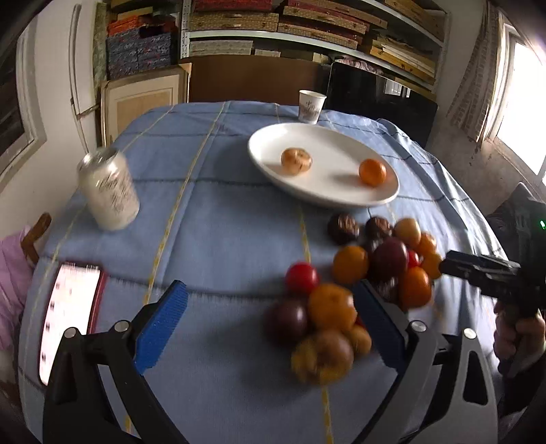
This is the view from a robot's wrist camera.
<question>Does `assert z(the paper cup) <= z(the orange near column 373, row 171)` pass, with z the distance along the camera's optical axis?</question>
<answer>No</answer>
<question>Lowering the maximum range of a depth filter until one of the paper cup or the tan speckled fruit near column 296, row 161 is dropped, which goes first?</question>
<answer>The paper cup</answer>
